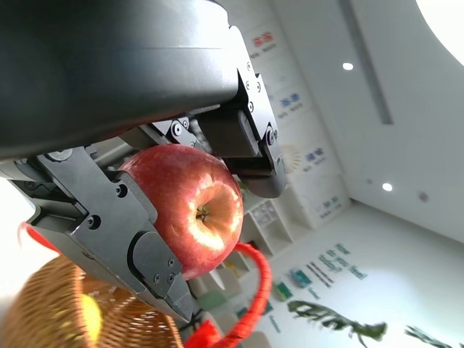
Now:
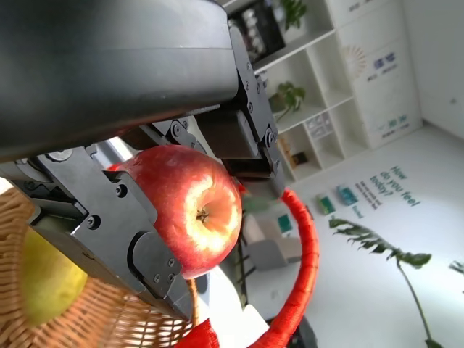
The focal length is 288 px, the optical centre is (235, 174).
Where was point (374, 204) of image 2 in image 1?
[327, 283]
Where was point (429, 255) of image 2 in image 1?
[384, 324]
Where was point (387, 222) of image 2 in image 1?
[342, 299]
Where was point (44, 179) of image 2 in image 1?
on the gripper
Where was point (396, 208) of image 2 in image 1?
[347, 283]
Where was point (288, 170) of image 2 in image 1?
[241, 260]
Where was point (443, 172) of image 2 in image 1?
[378, 243]
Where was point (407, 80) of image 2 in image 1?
[331, 167]
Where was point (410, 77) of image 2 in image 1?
[332, 164]
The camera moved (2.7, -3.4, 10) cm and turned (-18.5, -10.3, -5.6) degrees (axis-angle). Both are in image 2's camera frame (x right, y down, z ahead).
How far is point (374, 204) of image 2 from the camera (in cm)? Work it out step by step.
Match in image 1: (327, 283)
Lens distortion: small
Without the rotation = (327, 283) rotated by (18.5, 10.3, 5.6) degrees = (372, 200)
Disparity in y = 200 - 204 = -4 px, too small to triangulate
Depth ≈ 315.4 cm
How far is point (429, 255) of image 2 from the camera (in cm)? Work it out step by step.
Match in image 1: (384, 324)
Lens distortion: small
Without the rotation = (384, 324) rotated by (18.5, 10.3, 5.6) degrees = (422, 245)
Disparity in y = 245 - 255 = -10 px
Pixels from centre = 245 - 174 = 71 px
Depth = (focal length × move down - pixels from centre × move ahead) / disparity = (288 × (-3.4) - 71 × 10) / (-10) = (-979.2 - 710) / (-10) = -1689.2 / (-10) = 168.9 cm
